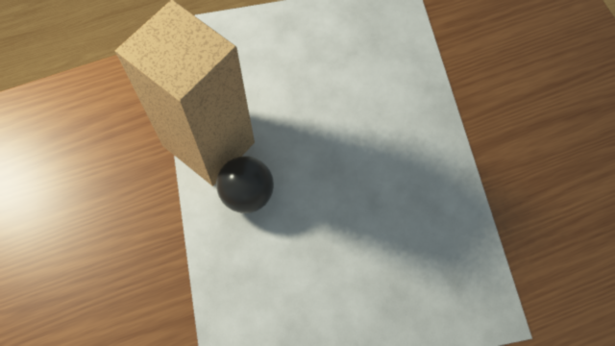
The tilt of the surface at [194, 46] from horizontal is 0°.
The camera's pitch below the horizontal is 67°.
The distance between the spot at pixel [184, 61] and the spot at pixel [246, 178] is 14.2 centimetres.
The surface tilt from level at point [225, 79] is 90°.
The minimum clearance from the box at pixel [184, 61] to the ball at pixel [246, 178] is 0.5 centimetres.
